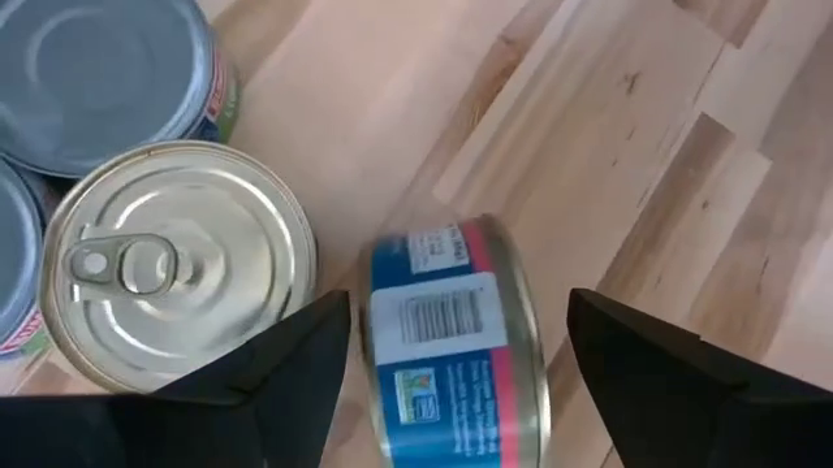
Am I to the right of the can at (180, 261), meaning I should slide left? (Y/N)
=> Y
